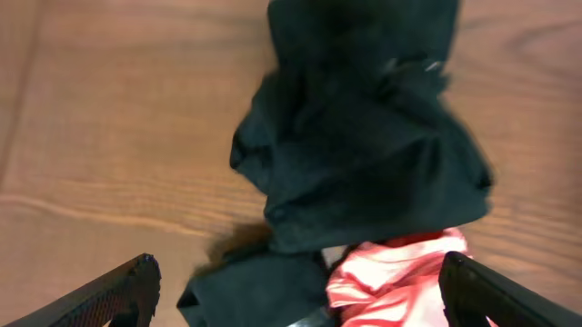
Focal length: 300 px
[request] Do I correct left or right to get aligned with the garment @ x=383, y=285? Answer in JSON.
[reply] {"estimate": "right"}
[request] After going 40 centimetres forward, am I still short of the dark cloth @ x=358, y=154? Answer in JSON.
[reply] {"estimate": false}
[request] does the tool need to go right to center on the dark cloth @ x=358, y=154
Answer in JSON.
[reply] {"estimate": true}
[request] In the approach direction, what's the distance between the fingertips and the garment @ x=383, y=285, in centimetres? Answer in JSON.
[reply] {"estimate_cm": 13.1}
